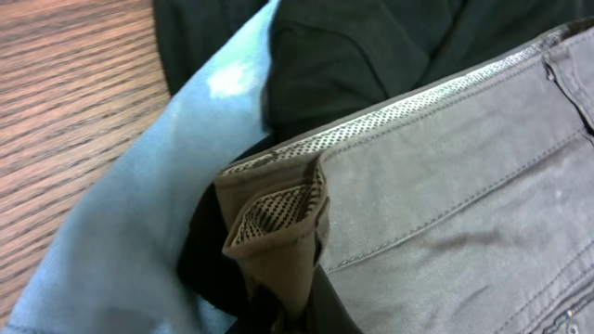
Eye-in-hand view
**Question:** Which ways, and how much each, should the gripper shift so its fingertips land on the black garment near (197,23)? Answer in a sentence.
**Answer:** The fingertips need to go 3.4 centimetres to the left, 7.3 centimetres up and 4.5 centimetres forward.

**Question:** Would you say the light-blue garment near (106,288) is less than 14 centimetres from the gripper's fingertips? Answer yes or no.
**Answer:** Yes

